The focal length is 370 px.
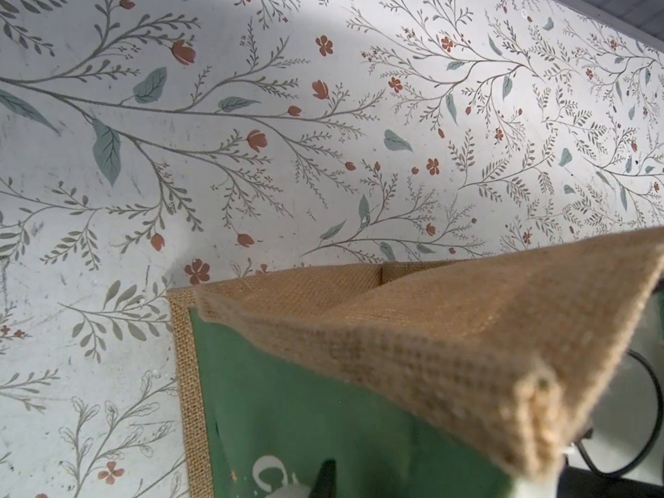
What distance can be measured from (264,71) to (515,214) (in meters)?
0.290

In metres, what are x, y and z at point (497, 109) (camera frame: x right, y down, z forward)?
(0.187, -0.146, 0.408)

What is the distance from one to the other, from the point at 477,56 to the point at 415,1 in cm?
8.7

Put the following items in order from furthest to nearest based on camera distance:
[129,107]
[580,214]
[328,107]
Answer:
1. [580,214]
2. [328,107]
3. [129,107]

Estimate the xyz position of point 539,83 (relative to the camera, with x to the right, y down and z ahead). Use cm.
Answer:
(25.7, -19.0, 44.2)

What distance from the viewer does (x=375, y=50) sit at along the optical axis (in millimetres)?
355

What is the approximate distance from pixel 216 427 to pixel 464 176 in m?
0.308

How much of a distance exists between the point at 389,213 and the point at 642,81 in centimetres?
51.9

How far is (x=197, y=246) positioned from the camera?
272mm

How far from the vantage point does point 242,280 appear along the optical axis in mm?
271

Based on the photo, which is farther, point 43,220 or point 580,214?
point 580,214

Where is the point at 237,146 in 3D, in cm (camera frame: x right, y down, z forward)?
(-7.0, -7.2, 29.3)

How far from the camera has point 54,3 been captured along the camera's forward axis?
0.860 ft

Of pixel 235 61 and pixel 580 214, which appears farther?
pixel 580 214

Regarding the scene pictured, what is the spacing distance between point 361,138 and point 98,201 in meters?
0.205

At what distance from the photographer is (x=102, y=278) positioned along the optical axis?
0.815 feet

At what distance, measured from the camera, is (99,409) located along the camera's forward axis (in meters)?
0.237

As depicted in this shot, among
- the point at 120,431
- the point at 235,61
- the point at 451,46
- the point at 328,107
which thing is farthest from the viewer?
the point at 451,46

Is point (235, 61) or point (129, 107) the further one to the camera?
point (235, 61)

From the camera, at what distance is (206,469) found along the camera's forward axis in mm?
249

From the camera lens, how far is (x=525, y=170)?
1.357 ft

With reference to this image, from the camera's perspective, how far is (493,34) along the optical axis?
1.381 ft

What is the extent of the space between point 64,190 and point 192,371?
133 millimetres
